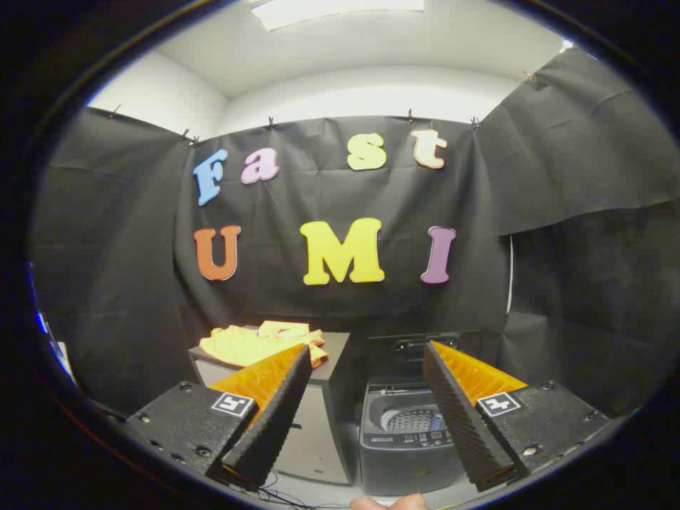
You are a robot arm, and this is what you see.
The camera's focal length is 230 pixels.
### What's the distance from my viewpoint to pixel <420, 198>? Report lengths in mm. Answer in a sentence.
The depth of pixel <420, 198> is 962 millimeters.

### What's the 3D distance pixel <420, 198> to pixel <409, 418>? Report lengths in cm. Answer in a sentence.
The distance from pixel <420, 198> to pixel <409, 418> is 100.7 centimeters.

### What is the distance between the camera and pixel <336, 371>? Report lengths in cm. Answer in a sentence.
The range from the camera to pixel <336, 371> is 46.4 centimeters.

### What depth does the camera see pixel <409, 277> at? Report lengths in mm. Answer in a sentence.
The distance from the camera to pixel <409, 277> is 987 millimeters.

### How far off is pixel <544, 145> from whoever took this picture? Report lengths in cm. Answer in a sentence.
Pixel <544, 145> sits 48.4 centimeters from the camera.

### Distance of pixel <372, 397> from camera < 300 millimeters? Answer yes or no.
No.

